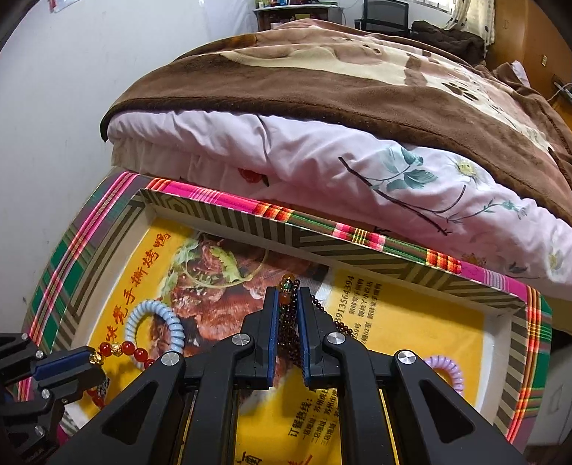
how far away is the point at (x=396, y=66) from the camera in this shot
Report lengths in centimeters. No need to be exact. Just the number. -> 52
Order the point at (x=275, y=57) and the point at (x=188, y=271) by distance to the camera: which is closest? -> point at (x=188, y=271)
Which is the far one, the point at (x=416, y=65) or the point at (x=297, y=403)? -> point at (x=416, y=65)
Which one is less deep in the scene, the point at (x=384, y=216) or the point at (x=254, y=252)? -> point at (x=254, y=252)
